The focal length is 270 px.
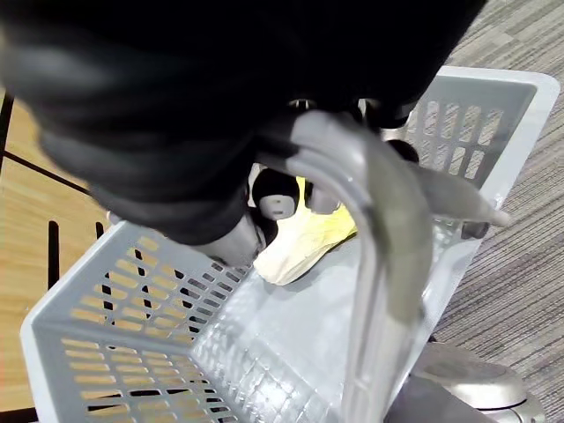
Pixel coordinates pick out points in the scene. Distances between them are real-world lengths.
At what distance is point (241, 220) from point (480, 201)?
9.4 cm

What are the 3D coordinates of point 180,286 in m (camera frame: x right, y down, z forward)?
(-0.112, 0.077, 0.310)

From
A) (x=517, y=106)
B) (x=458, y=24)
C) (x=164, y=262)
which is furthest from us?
(x=164, y=262)

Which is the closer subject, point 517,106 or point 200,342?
point 517,106

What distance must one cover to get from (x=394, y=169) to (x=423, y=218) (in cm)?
1.5

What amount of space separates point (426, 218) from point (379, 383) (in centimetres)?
6.2

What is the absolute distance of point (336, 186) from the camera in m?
0.064

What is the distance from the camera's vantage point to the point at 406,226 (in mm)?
65

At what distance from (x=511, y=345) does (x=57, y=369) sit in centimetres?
67.6

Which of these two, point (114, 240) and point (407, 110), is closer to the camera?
point (407, 110)

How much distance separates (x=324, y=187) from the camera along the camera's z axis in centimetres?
6.6

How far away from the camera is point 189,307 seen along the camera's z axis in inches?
13.90

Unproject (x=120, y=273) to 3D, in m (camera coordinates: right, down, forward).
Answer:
(-0.151, 0.051, 0.257)

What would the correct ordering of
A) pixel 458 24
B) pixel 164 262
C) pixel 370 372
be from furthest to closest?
pixel 164 262
pixel 370 372
pixel 458 24

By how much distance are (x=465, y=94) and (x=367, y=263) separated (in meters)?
0.215

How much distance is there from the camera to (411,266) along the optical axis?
0.071 metres

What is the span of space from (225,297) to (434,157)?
0.305m

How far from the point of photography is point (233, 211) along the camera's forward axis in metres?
0.078

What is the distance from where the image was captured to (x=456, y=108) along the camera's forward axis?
0.760 feet

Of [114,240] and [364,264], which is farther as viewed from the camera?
[114,240]

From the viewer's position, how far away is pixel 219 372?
1.146 ft

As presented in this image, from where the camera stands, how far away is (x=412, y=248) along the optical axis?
2.64 inches

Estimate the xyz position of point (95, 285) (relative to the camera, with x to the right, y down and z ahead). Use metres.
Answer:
(-0.167, 0.060, 0.245)
